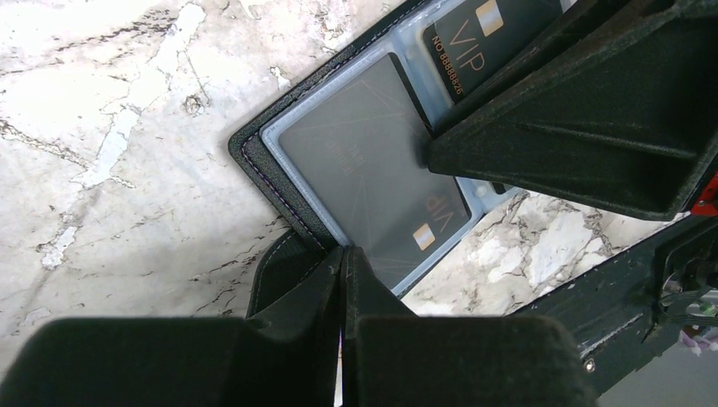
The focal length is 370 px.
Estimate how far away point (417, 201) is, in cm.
15.8
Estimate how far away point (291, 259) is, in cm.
14.1
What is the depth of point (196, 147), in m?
0.120
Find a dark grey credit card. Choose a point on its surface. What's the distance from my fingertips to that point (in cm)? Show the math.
Where the fingertips would meet: pixel (344, 254), depth ≈ 14.9 cm
Dark grey credit card: pixel (355, 143), depth ≈ 14.0 cm
Ahead = object depth − fingertip depth = 14.0 − 14.9 = -0.9 cm
Right of the fingertips ≈ 0.4 cm
Down from the fingertips ≈ -4.3 cm
Straight-line distance = √(ahead² + right² + down²) = √((-0.9)² + 0.4² + (-4.3)²) = 4.4 cm
